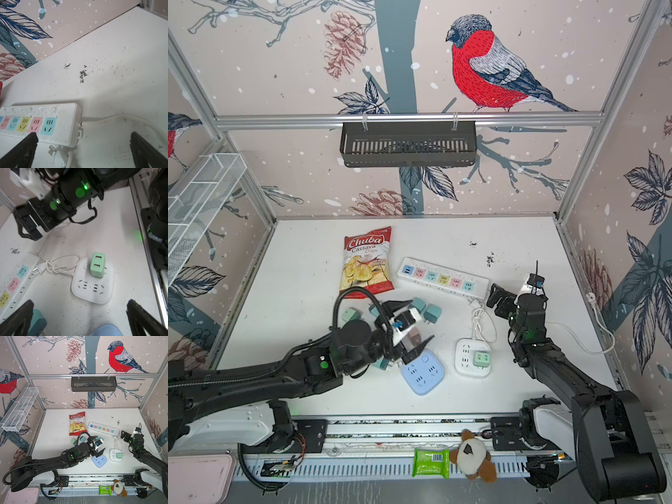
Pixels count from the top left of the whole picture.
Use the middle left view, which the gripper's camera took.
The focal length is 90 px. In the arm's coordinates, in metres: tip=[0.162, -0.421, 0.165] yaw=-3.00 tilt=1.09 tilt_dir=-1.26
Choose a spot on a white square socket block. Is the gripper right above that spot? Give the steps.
White square socket block: at (92, 295)
Going straight down, the gripper lands at: (99, 312)
Gap right in the picture ≈ -0.008 m
Gap up in the picture ≈ 0.029 m
Picture right, in the arm's axes = (cos(yaw), sin(yaw)) = (cos(-3.00), sin(-3.00)) = (-0.990, -0.141)
Picture up, in the arm's axes = (-sin(yaw), cos(yaw)) = (0.141, -0.990)
Move = gap right * picture right + gap up * picture up = -0.008 * (-0.990, -0.141) + 0.029 * (0.141, -0.990) = (0.012, -0.028) m
Goal = tip + move = (0.162, -0.421) + (0.012, -0.028) = (0.174, -0.449) m
Distance to move = sqrt(0.012^2 + (-0.028)^2) = 0.030 m
Lined up (within 0.02 m)? 0.030 >= 0.02, so no
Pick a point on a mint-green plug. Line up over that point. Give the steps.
Mint-green plug: at (97, 264)
Going straight down, the gripper lands at: (99, 312)
Gap right in the picture ≈ 0.018 m (measured in the arm's xy plane; from this camera angle, the point appears left of the landing spot)
Gap up in the picture ≈ 0.074 m
Picture right, in the arm's axes = (cos(yaw), sin(yaw)) = (cos(-3.00), sin(-3.00)) = (-0.990, -0.141)
Picture up, in the arm's axes = (-sin(yaw), cos(yaw)) = (0.141, -0.990)
Move = gap right * picture right + gap up * picture up = 0.018 * (-0.990, -0.141) + 0.074 * (0.141, -0.990) = (-0.007, -0.076) m
Goal = tip + move = (0.162, -0.421) + (-0.007, -0.076) = (0.155, -0.497) m
Distance to move = sqrt((-0.007)^2 + (-0.076)^2) = 0.076 m
Lined up already (within 0.02 m)? 0.076 >= 0.02, so no
